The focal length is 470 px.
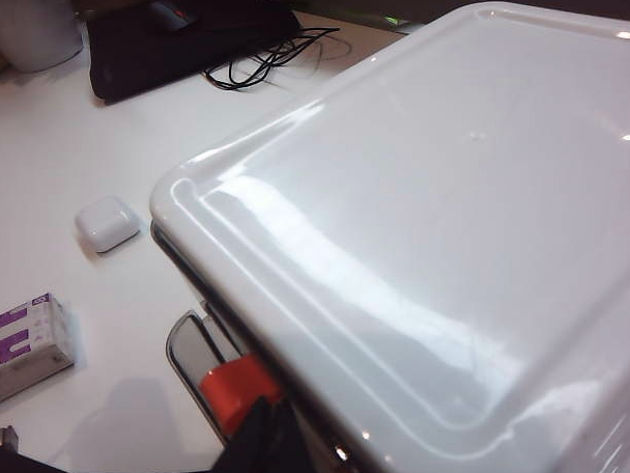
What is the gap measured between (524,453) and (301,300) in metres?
0.050

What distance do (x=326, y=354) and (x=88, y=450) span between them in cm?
23.6

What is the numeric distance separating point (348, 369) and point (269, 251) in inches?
1.56

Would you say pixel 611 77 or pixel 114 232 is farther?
pixel 114 232

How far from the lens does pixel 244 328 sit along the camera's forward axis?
0.348ft

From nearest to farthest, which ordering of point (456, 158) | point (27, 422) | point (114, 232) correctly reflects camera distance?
point (456, 158), point (27, 422), point (114, 232)

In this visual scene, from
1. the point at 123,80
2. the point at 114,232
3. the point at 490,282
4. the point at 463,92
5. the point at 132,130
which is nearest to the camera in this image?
the point at 490,282

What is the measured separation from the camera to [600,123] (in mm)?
129

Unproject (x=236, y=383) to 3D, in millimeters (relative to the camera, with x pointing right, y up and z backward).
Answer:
(-19, -36, -116)

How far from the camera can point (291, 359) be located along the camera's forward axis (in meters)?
0.092

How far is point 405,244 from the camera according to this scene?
0.360 feet

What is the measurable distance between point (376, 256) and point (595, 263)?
0.147 feet

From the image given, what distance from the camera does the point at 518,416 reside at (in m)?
0.076

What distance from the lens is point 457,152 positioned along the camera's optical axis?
0.430ft

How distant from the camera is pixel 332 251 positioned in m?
0.112

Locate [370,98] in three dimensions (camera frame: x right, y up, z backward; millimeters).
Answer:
(19, 48, -163)

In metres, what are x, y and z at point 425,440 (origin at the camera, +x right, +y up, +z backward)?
(0.018, -0.032, -0.075)

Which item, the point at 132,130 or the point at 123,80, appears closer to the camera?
the point at 132,130

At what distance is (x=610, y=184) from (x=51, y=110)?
694 mm

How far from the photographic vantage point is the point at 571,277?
0.095m

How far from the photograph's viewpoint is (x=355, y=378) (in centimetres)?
8.6

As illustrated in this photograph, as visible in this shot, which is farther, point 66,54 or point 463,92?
point 66,54
